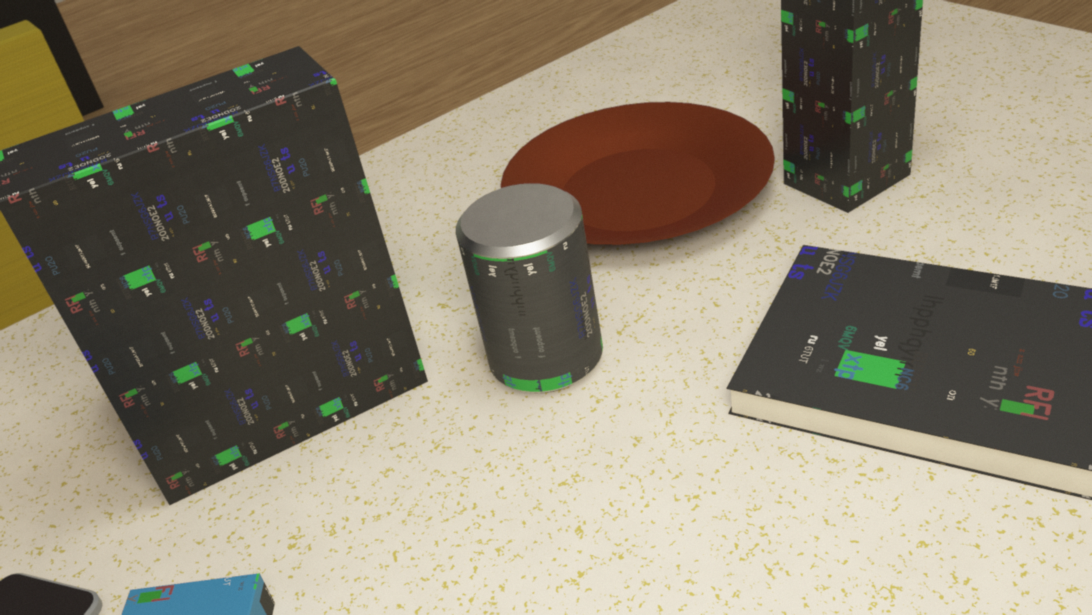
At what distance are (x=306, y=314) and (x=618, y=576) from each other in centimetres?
22.9

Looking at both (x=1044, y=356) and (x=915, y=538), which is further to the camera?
(x=1044, y=356)

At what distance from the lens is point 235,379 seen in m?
0.575

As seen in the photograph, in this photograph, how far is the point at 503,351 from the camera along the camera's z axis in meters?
0.603

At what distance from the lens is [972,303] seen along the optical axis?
59.2cm

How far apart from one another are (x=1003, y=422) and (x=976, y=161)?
0.973 feet

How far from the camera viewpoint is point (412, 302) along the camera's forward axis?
71.8 cm

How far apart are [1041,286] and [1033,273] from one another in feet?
0.152

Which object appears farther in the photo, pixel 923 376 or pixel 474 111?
pixel 474 111

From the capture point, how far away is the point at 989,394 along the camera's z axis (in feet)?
1.752

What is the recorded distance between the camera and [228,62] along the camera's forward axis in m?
3.646

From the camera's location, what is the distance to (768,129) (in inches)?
32.74

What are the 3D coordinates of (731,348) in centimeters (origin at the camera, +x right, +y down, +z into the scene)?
(11.5, 2.5, 62.6)

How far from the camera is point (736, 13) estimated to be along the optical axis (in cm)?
102.7

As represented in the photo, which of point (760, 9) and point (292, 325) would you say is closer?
point (292, 325)

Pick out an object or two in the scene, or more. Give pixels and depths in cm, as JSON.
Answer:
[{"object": "plate", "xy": [649, 168], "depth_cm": 80.5}, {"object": "box", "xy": [218, 266], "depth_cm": 53.7}]

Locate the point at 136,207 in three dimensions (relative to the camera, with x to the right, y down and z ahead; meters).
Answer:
(-0.203, -0.049, 0.500)

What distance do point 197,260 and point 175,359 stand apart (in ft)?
0.198
